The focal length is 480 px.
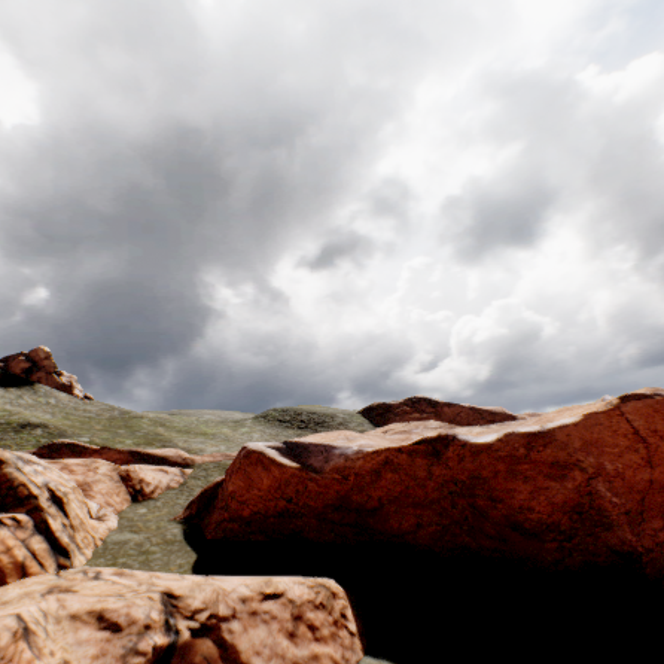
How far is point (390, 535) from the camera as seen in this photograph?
25.1 metres

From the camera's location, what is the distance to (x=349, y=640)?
642 inches

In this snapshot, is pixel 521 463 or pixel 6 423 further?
pixel 6 423

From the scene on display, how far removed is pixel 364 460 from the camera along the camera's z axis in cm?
2425

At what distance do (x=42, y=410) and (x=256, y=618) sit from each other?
194 ft

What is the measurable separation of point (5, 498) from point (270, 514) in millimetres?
13077

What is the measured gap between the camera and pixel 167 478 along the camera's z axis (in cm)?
3669

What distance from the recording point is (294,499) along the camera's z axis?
25699 mm

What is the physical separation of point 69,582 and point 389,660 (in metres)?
11.1

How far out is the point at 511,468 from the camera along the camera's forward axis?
22468 mm

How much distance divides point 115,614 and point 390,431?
24.8 m

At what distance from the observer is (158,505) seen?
32.3 m

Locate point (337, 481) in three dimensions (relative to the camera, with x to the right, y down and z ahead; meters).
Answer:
(0.24, 8.08, 24.73)

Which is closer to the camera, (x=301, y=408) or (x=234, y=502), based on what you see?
(x=234, y=502)

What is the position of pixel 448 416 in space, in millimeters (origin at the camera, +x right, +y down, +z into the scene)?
(16848, 12735, 69392)

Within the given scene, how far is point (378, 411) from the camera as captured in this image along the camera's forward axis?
74049 millimetres

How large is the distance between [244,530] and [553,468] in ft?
54.5

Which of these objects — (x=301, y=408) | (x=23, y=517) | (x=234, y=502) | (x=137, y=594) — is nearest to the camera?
(x=137, y=594)

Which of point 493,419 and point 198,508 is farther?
point 493,419

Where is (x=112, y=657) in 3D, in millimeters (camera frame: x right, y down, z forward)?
(-5627, 8396, 11409)

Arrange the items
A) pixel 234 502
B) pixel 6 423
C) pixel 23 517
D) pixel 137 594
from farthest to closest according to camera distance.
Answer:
pixel 6 423 → pixel 234 502 → pixel 23 517 → pixel 137 594

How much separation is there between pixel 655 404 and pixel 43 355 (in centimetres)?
7914

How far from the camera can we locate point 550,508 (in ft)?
72.8
